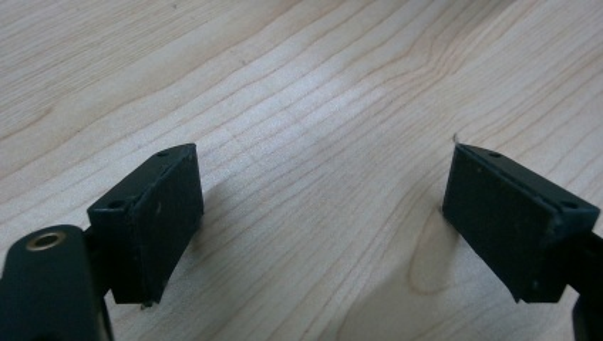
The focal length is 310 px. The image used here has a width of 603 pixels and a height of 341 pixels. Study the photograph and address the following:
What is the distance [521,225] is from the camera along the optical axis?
0.069m

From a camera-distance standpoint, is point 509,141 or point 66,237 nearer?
point 66,237

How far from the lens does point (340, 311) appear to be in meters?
0.092

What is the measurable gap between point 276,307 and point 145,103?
3.53 inches

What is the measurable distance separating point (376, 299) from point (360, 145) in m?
0.052

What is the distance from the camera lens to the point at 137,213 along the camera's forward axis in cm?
6.3

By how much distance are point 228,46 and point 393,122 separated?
0.075m

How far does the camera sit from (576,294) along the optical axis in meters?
0.090

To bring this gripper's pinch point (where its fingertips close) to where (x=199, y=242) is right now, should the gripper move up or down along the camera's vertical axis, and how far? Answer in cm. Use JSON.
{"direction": "down", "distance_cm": 2.1}

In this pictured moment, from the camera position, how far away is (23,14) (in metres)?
0.135

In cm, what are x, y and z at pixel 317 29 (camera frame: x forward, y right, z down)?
(13.3, 0.7, -6.1)

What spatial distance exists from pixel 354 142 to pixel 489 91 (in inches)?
2.37

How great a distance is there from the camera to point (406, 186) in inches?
4.21

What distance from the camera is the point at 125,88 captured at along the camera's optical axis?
0.121 meters

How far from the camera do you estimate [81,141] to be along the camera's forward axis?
0.370 ft

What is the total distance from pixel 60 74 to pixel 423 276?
15.5 centimetres

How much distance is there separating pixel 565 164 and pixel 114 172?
0.531 feet

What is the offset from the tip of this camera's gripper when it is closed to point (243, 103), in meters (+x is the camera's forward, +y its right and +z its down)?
(0.007, -0.032, -0.028)

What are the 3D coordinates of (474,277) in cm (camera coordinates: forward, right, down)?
(9.6, 5.4, 3.3)

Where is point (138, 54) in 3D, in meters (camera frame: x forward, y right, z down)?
(0.127, -0.068, -0.048)

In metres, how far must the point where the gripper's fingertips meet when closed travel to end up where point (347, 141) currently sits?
0.015

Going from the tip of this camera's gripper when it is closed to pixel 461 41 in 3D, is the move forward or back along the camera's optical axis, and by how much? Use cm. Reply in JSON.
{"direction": "forward", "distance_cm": 2.0}

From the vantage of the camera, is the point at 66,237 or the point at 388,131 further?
the point at 388,131

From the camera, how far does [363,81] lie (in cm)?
12.3

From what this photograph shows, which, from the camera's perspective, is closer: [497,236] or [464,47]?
[497,236]
